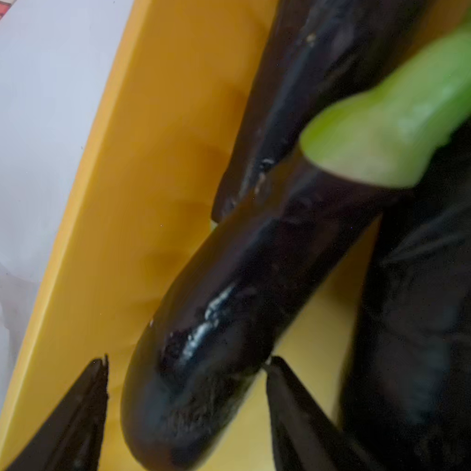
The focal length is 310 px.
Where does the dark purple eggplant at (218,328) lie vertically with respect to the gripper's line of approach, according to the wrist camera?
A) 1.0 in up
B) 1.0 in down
A

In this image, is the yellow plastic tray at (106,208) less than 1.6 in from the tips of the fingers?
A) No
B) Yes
A

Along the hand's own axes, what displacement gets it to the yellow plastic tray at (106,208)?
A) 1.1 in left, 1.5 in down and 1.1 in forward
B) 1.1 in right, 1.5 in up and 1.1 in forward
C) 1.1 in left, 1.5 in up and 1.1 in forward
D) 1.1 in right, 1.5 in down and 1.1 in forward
C

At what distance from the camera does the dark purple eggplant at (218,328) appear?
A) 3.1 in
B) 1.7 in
A

